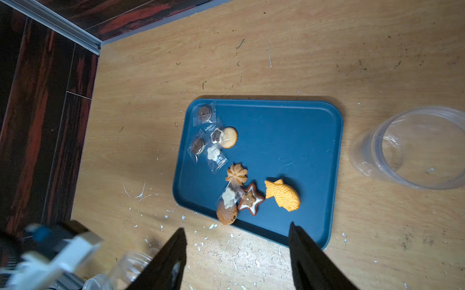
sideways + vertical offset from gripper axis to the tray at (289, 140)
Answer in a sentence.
The alignment correction needed for the tray at (289, 140) in the gripper's frame is 9.1 centimetres right and 3.3 centimetres down.
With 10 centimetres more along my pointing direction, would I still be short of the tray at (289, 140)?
Yep
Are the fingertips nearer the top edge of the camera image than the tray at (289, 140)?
Nope.
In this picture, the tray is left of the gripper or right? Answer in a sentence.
Aligning the TCP with the tray requires a shift to the right.
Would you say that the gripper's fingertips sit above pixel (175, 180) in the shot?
Nope.
